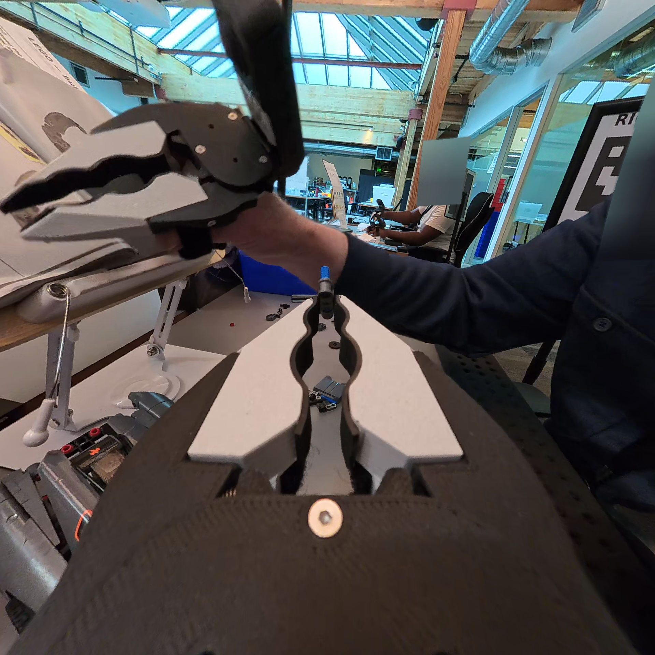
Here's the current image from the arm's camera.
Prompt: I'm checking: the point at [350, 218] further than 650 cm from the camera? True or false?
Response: false

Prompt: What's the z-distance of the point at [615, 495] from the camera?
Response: ~25.9 cm

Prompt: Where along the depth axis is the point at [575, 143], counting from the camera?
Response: ~299.6 cm

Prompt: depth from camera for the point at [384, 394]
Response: ~7.9 cm

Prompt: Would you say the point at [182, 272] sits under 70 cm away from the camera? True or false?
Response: true

